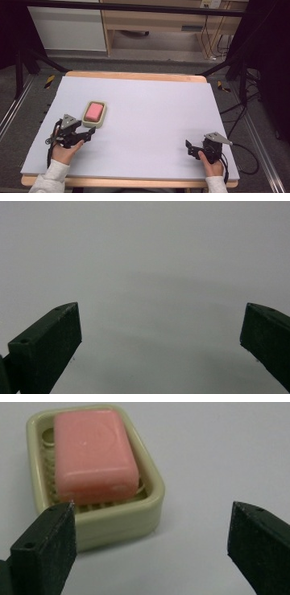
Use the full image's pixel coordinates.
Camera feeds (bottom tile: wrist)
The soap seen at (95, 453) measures 51 mm across.
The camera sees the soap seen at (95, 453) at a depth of 163 mm.
